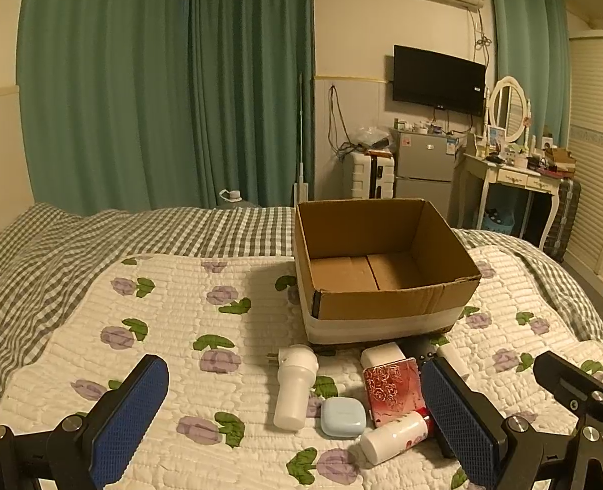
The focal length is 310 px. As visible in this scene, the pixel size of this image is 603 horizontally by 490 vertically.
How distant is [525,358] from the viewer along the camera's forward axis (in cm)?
32.4

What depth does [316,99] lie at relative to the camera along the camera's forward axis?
2067 millimetres

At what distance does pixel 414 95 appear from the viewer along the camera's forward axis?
1.914 meters

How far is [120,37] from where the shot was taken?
1.085 metres

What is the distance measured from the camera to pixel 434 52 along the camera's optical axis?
1746mm

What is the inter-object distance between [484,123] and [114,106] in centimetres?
237.2

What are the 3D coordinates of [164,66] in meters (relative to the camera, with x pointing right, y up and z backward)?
(-0.856, 1.163, -1.589)

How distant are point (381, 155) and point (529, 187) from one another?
3.636 ft

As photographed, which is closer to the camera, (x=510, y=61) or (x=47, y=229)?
(x=47, y=229)

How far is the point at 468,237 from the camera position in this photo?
640 mm

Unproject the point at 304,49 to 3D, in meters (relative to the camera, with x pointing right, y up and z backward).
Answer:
(0.035, 1.440, -1.926)

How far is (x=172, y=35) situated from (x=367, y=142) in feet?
5.008

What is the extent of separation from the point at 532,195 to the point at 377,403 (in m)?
2.570

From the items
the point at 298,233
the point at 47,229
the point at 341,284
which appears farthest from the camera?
the point at 47,229

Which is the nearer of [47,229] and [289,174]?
[47,229]

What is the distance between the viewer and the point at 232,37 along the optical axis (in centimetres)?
192.4

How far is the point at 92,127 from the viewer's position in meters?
1.068

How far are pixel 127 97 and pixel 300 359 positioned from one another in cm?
157.5

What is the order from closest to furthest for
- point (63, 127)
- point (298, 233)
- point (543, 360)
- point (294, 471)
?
point (543, 360)
point (294, 471)
point (298, 233)
point (63, 127)

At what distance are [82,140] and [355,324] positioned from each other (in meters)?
1.326

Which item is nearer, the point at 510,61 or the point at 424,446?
the point at 424,446

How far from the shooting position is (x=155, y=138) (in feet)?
5.298

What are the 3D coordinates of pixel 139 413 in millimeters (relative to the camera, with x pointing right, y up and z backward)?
(-52, -53, -78)
